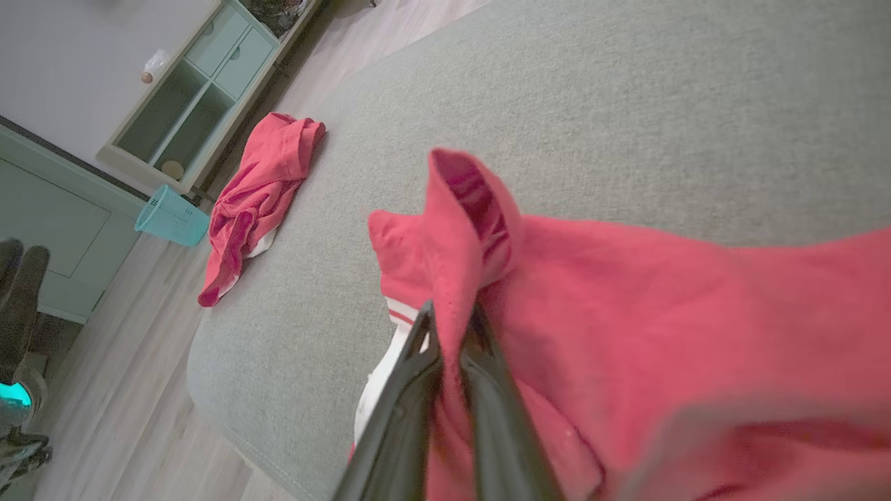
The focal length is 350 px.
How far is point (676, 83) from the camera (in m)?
0.167
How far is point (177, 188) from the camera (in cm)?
162.3
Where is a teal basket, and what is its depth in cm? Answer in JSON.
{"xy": [170, 218], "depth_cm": 152.0}
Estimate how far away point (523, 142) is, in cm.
20.7
